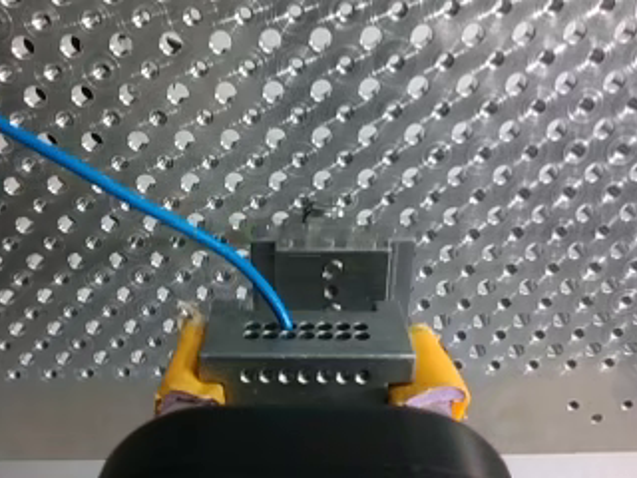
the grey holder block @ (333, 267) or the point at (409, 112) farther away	the point at (409, 112)
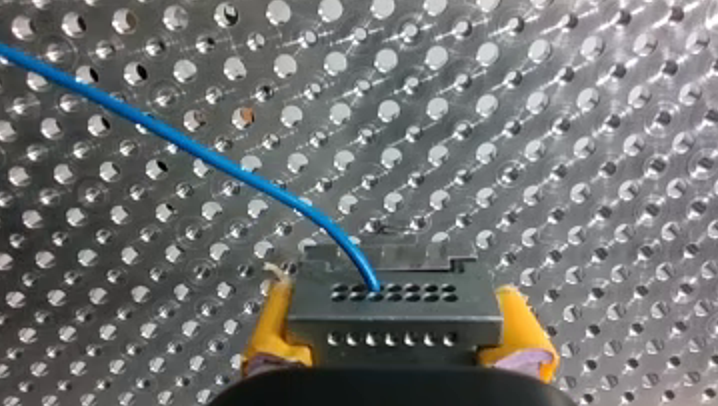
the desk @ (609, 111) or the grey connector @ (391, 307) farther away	the desk
